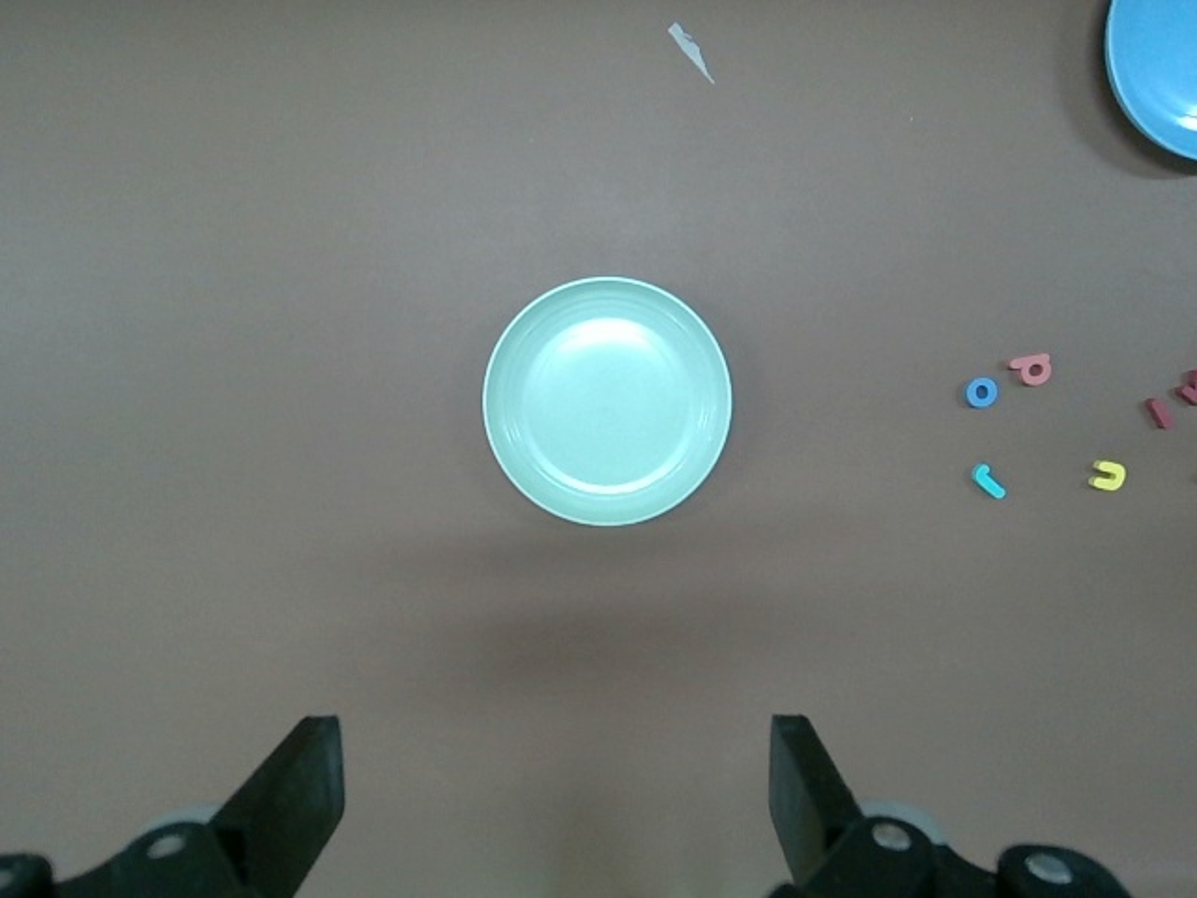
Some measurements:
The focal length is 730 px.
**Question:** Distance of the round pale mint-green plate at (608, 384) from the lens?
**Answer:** It's roughly 59.5 centimetres from the lens.

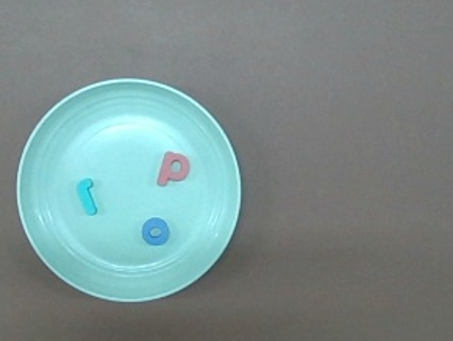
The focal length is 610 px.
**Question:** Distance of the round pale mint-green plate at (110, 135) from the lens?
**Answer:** It's roughly 54.7 centimetres from the lens.

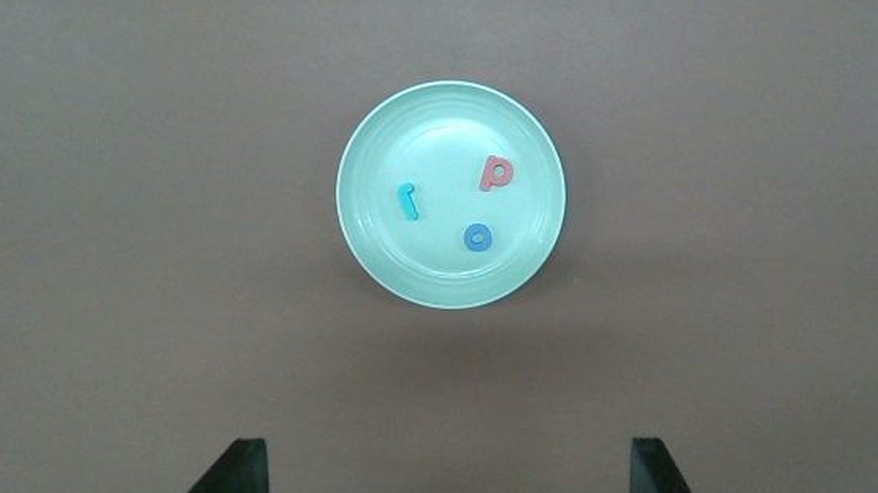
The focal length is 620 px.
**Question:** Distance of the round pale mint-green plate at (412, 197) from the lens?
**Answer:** It's roughly 54.9 centimetres from the lens.

